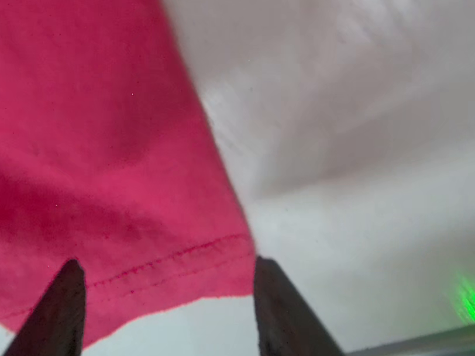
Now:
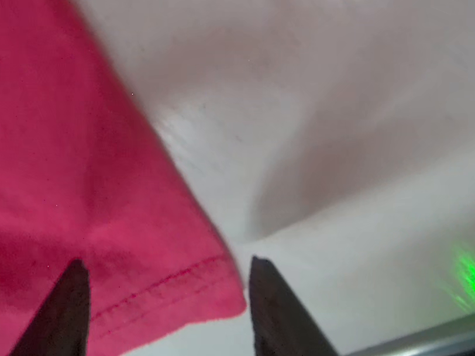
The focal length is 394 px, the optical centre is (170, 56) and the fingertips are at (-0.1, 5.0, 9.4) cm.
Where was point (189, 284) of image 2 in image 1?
[211, 257]
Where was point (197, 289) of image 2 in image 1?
[217, 262]
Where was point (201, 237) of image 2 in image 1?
[228, 213]
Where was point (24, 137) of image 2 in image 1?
[85, 98]
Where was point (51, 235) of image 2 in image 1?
[90, 194]
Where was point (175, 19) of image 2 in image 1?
[238, 7]
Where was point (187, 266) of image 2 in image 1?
[210, 240]
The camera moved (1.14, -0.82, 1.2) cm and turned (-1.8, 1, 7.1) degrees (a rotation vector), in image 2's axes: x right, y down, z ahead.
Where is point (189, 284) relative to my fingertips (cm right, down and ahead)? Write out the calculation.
In image 1: (211, 257)
Lens distortion: small
With the camera's turn undone = (211, 257) rotated by (1.8, -1, -7.1) degrees = (227, 235)
Disparity in y = 235 − 284 = -49 px
Pixels from centre = 235 − 56 = 179 px
Depth = (focal length × move down − pixels from centre × move ahead) ÷ disparity = (394 × (-0.82) − 179 × 1.2) ÷ (-49) = (-323.08 − 214.8) ÷ (-49) = -537.88 ÷ (-49) = 11.0 cm
Right of the camera ≈ 0.5 cm
Down from the camera ≈ 6.0 cm
Offset = (right, down, depth) − fingertips = (0.5, 6.0, 11.0) − (-0.1, 5.0, 9.4) = (0.6, 1.0, 1.6) cm
Between the fingers? maybe
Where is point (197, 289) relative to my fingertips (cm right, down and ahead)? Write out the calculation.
In image 1: (217, 262)
Lens distortion: small
With the camera's turn undone = (217, 262) rotated by (1.8, -1, -7.1) degrees = (233, 239)
Disparity in y = 239 − 289 = -50 px
Pixels from centre = 239 − 56 = 183 px
Depth = (focal length × move down − pixels from centre × move ahead) ÷ disparity = (394 × (-0.82) − 183 × 1.2) ÷ (-50) = (-323.08 − 219.6) ÷ (-50) = -542.68 ÷ (-50) = 10.9 cm
Right of the camera ≈ 0.7 cm
Down from the camera ≈ 6.1 cm
Offset = (right, down, depth) − fingertips = (0.7, 6.1, 10.9) − (-0.1, 5.0, 9.4) = (0.8, 1.1, 1.5) cm
Between the fingers? maybe
